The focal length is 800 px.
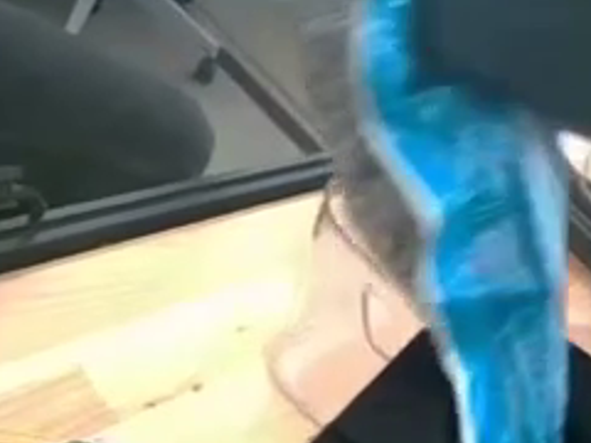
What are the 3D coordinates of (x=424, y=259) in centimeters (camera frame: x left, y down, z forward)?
(-1.3, 0.4, 8.0)

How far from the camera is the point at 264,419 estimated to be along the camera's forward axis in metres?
0.376

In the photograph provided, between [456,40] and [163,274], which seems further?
[163,274]

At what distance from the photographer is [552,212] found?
0.272ft

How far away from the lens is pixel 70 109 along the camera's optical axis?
85.4 centimetres

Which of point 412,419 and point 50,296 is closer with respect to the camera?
point 412,419

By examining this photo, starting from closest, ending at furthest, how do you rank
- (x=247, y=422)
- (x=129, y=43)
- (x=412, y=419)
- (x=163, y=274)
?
(x=412, y=419) < (x=247, y=422) < (x=163, y=274) < (x=129, y=43)

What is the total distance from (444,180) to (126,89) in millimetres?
844

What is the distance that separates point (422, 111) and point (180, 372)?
316mm

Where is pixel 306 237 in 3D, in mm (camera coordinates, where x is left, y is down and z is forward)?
(-9, 10, 492)

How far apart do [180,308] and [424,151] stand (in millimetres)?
342

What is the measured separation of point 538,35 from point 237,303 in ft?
1.164

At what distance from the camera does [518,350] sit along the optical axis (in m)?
0.079

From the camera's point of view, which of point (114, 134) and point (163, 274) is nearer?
point (163, 274)

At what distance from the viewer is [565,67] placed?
0.087m

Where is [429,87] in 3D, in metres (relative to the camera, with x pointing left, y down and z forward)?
(-0.015, -0.014, 0.085)

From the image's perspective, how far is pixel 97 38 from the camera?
220.9 centimetres

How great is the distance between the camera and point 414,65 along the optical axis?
0.277 ft

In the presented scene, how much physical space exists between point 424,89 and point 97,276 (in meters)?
0.348

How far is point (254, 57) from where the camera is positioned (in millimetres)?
2476

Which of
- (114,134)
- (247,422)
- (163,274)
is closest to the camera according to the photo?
(247,422)

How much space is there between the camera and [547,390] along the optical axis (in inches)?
3.11
